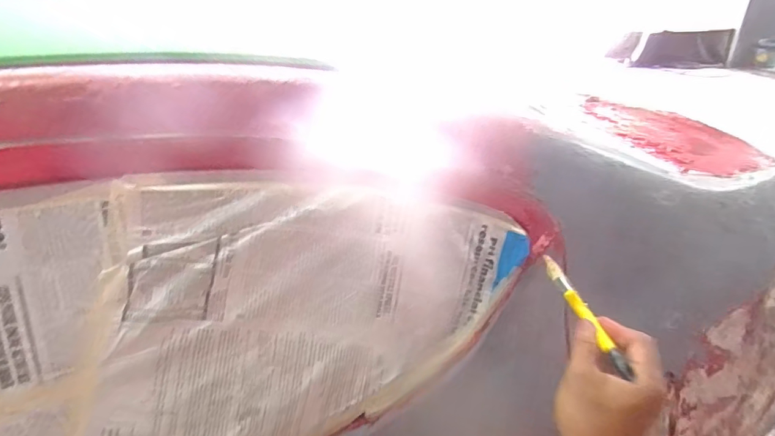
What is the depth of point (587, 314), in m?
0.456
